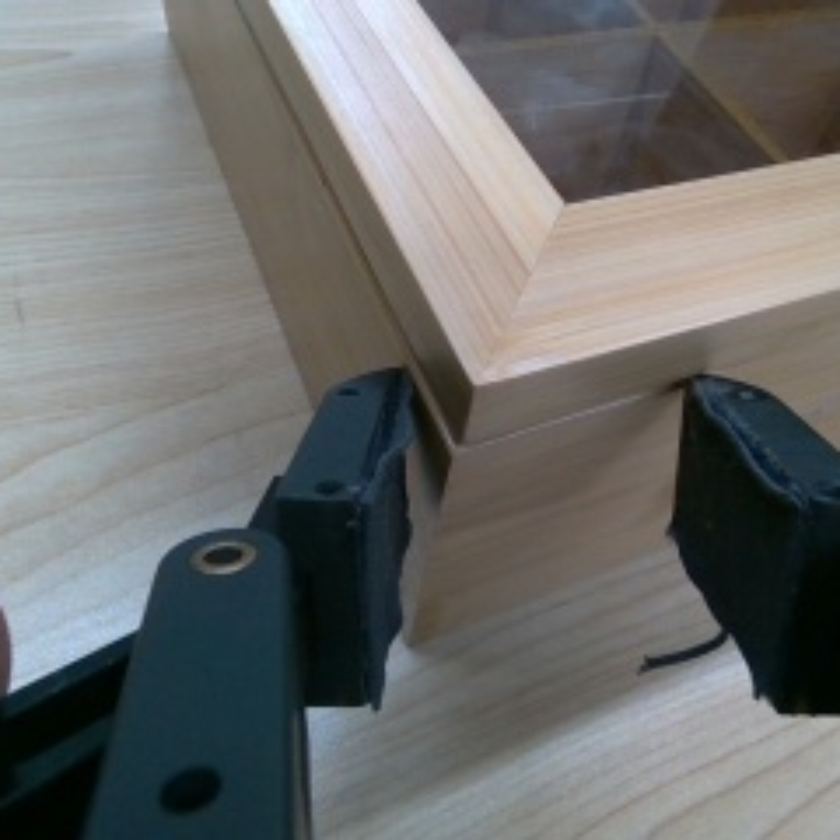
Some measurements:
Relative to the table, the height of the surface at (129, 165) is 0.0 cm.
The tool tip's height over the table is 5.6 cm.
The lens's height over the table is 15.2 cm.
